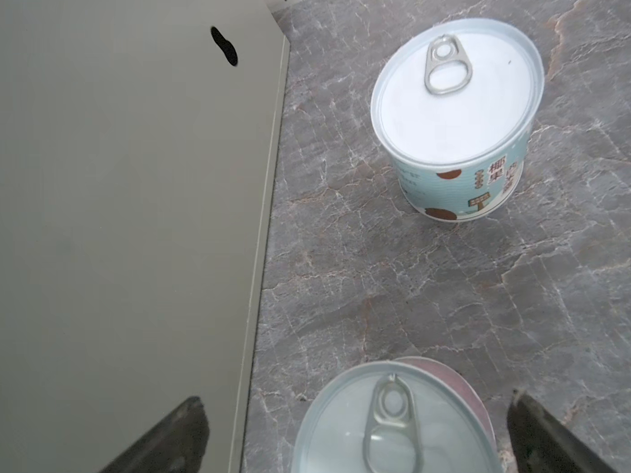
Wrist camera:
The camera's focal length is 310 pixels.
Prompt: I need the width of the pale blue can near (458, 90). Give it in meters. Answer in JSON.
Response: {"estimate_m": 0.073}

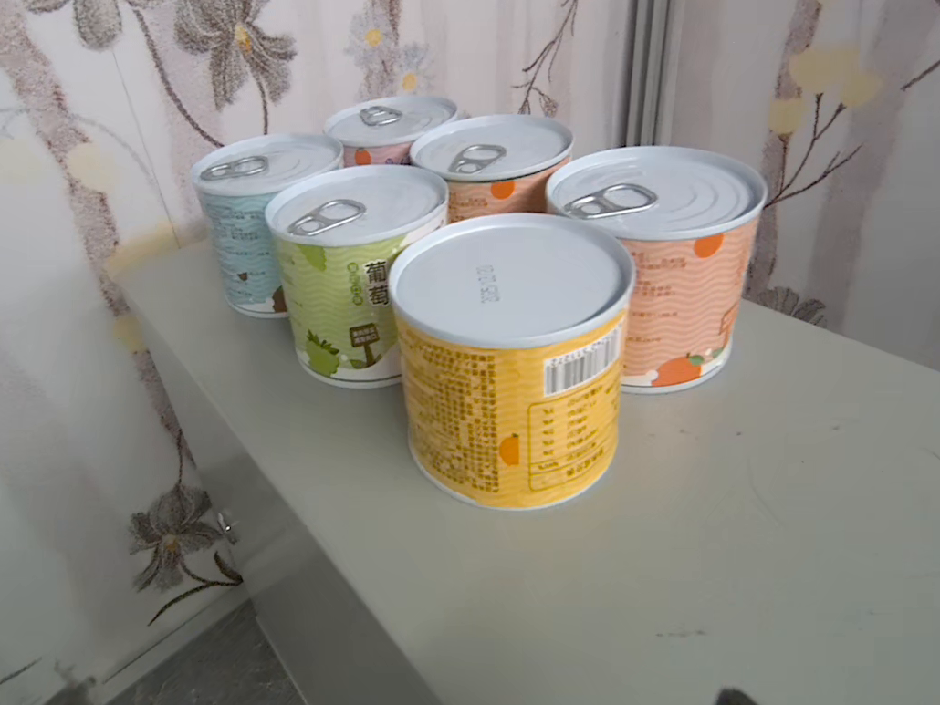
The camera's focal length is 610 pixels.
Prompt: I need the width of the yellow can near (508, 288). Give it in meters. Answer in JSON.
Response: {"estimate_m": 0.063}

